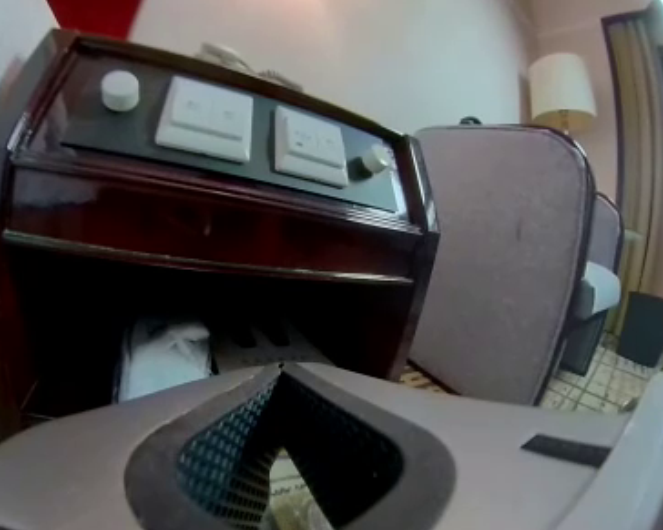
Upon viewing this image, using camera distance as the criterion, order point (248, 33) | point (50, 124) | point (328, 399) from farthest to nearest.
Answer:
point (248, 33) → point (50, 124) → point (328, 399)

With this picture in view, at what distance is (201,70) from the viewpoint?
0.227 m

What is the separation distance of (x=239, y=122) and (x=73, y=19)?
2.316 ft

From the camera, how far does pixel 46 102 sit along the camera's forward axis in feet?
0.439

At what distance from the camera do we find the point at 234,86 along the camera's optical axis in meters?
0.252

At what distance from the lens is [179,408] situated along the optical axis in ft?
0.243

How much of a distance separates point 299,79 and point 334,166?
2.084 feet

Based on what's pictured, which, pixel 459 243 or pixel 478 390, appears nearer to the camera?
pixel 478 390

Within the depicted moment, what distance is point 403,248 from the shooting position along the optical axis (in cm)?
35.5

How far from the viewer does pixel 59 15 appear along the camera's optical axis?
295mm

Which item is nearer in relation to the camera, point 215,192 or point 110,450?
point 110,450

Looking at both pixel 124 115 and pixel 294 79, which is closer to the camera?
pixel 124 115

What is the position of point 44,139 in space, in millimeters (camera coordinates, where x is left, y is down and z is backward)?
(232, -97, -135)

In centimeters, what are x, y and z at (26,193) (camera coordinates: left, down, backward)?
(23.9, -4.9, -13.2)

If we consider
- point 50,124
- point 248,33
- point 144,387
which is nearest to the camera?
point 50,124

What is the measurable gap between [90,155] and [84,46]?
143mm

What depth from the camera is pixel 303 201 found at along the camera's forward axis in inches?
10.62

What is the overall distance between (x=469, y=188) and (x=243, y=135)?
0.626 metres

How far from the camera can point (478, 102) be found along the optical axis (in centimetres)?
124.8

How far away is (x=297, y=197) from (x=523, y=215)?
53.0 cm

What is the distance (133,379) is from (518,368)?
0.671 m

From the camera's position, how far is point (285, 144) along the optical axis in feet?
0.850

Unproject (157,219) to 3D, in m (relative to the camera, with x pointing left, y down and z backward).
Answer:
(0.144, -0.035, -0.198)
